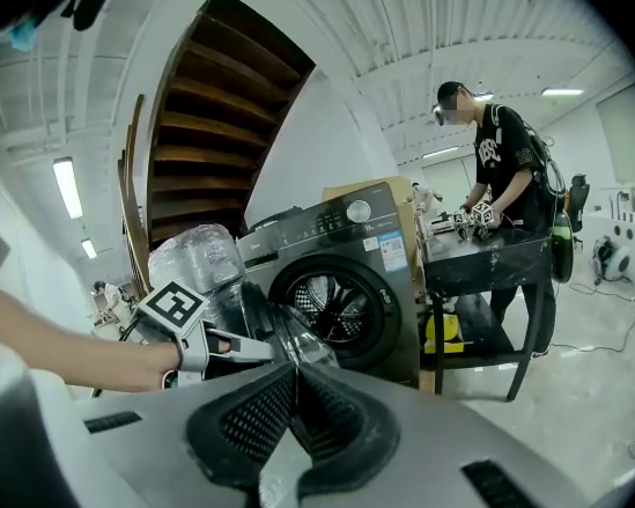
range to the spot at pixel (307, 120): 1.6 m
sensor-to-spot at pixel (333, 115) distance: 1.5 m
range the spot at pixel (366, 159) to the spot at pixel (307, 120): 0.7 m
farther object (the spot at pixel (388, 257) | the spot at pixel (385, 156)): The spot at pixel (385, 156)
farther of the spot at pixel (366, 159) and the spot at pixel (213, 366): The spot at pixel (366, 159)
